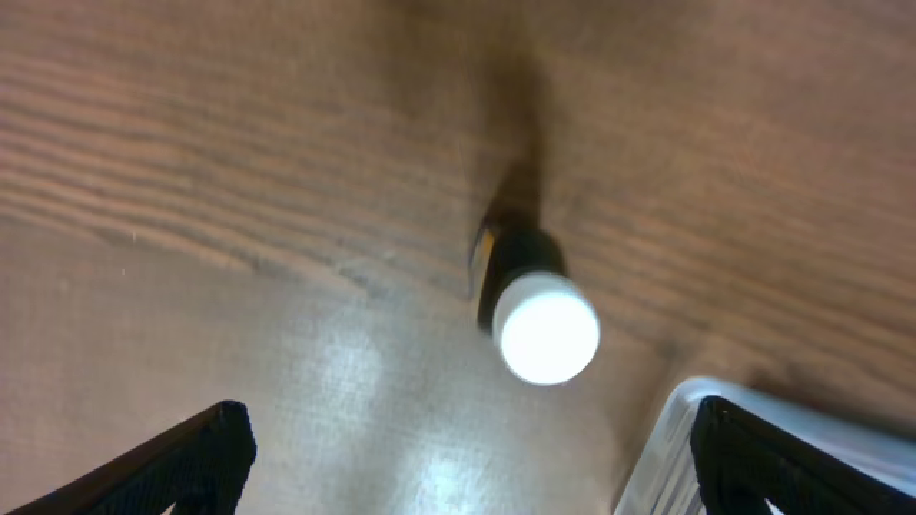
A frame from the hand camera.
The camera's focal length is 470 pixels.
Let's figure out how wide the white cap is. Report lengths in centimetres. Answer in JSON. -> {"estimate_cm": 3.0}
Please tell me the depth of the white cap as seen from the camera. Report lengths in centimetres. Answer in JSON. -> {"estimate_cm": 13.6}
